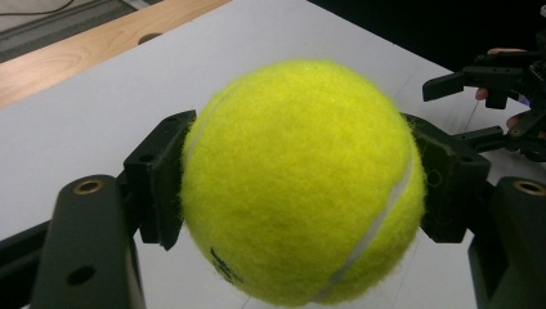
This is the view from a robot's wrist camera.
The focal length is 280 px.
Which one is deeper in the image, point (116,195) or point (196,25)?
point (196,25)
Point (138,27) — depth in centimetres? Leave out the unit.
41.9
I need the actual distance from point (464,211) to point (138,27), not the on-screen one. Answer in centimetres. Leave out the unit.
47.4
Checking: how far is point (164,222) from my camera right now in centimetres? Leave out the unit.
7.8
Depth of point (464,211) from the viewer in centimetres? Leave out the unit.
8.0
How far does point (116,296) lie from the point of view of this shot in centimetres? Leave out the unit.
4.6
how far away is point (86,219) from the camera in this shot
Answer in centimetres. Leave out the unit.
6.2
